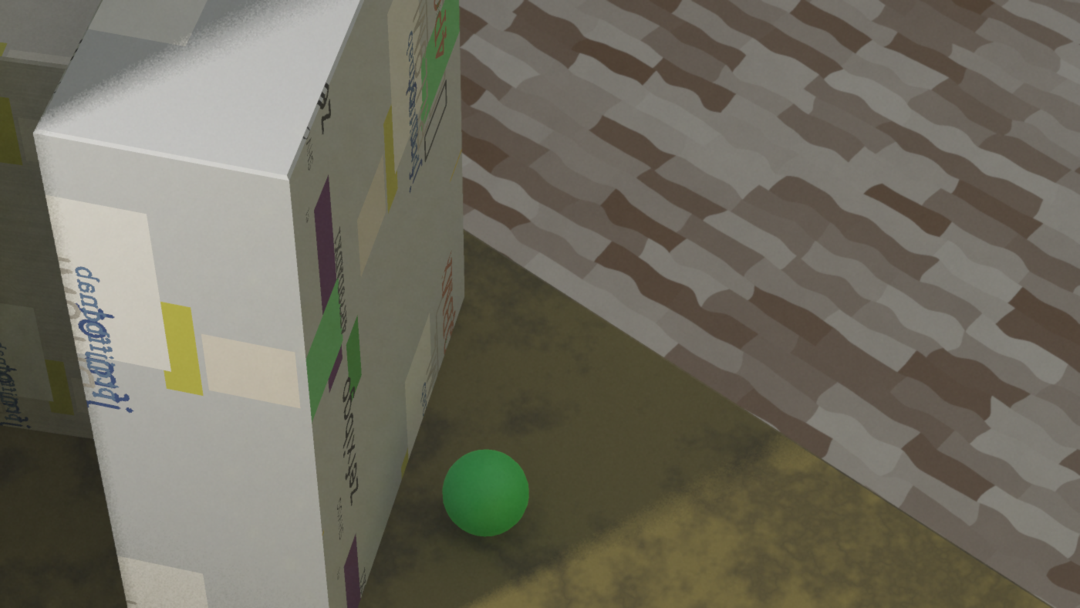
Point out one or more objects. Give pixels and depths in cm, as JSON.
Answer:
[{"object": "ball", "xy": [485, 492], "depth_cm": 80.8}]

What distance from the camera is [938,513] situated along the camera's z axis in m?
1.953

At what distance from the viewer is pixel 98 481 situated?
2.758 ft

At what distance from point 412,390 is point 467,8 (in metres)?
1.504

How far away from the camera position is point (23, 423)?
2.791 feet

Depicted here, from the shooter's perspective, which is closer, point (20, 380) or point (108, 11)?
point (108, 11)

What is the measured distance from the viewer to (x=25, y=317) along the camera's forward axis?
2.649ft

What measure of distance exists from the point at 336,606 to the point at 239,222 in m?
0.175

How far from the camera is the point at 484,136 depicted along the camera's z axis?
220.3 centimetres

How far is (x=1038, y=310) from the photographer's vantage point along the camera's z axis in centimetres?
208.4

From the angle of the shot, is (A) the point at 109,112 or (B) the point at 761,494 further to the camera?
(B) the point at 761,494

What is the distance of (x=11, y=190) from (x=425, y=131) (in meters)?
0.123

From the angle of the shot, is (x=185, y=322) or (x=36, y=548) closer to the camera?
(x=185, y=322)

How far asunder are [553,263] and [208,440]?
140.1cm

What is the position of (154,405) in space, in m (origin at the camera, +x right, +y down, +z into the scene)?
(-0.105, 0.028, 0.709)

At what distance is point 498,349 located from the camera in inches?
34.56

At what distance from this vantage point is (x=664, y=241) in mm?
2128

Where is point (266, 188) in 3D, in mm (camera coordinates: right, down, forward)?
(-66, -28, 629)
